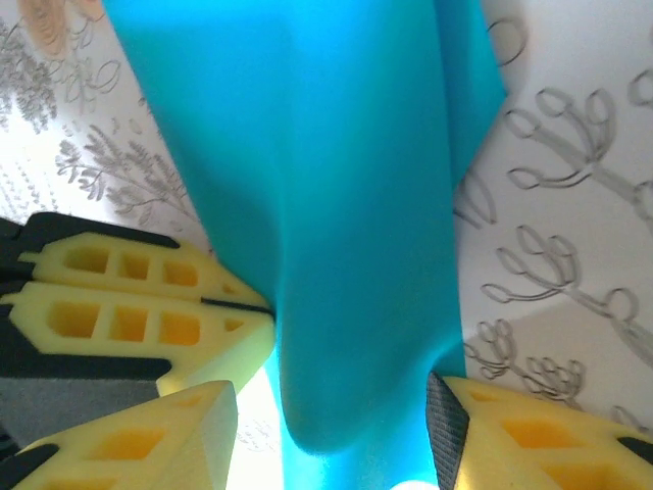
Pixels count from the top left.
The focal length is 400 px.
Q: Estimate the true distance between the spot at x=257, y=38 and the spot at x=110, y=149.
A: 9.4 cm
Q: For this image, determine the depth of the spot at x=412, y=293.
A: 8.6 cm
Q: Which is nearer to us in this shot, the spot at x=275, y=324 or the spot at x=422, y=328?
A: The spot at x=422, y=328
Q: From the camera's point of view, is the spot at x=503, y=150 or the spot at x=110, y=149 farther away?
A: The spot at x=110, y=149
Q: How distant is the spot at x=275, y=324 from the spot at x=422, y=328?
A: 4.7 cm
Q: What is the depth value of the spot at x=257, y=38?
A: 9.1 cm
